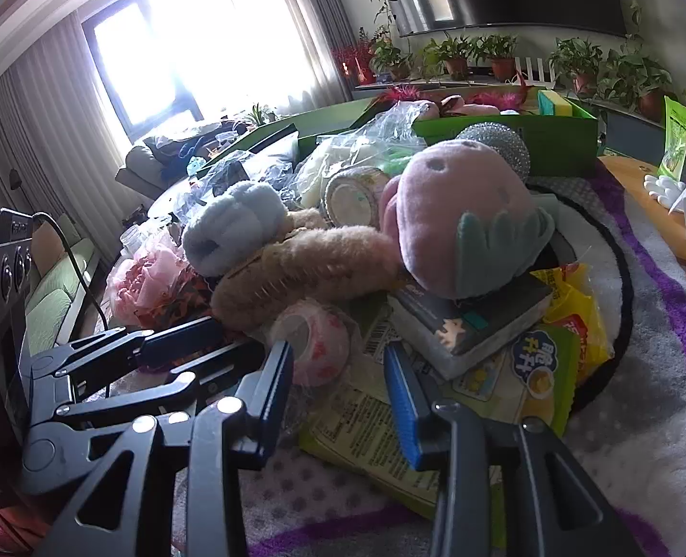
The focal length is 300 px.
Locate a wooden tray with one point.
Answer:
(651,202)

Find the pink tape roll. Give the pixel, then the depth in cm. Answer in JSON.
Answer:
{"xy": [314, 346], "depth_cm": 13.4}

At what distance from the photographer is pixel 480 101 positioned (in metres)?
0.326

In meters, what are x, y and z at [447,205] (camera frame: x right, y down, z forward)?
(0.033, -0.023, 0.087)

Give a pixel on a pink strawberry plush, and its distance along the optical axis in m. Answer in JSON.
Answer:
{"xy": [458, 221], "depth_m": 0.084}

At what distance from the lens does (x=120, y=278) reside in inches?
8.98

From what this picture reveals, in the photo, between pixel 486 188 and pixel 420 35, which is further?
pixel 420 35

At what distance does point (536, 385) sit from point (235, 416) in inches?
4.39

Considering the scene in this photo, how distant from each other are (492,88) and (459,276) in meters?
0.439

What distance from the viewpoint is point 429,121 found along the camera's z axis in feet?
0.855

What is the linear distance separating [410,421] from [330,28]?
3.006 m

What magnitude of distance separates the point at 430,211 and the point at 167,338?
0.149m

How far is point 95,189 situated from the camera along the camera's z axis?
1.754 m

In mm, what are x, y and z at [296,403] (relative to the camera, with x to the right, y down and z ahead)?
(-27, 73, 159)

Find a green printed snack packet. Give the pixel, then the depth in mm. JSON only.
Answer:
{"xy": [367, 433], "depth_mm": 115}

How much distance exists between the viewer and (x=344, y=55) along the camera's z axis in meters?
2.006

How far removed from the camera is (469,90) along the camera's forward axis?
1.195 feet

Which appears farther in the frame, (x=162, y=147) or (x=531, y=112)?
(x=162, y=147)

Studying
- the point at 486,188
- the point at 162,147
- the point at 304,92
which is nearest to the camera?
the point at 486,188

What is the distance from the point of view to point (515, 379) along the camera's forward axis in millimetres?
101

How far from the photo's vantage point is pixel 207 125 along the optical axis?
1.523 meters
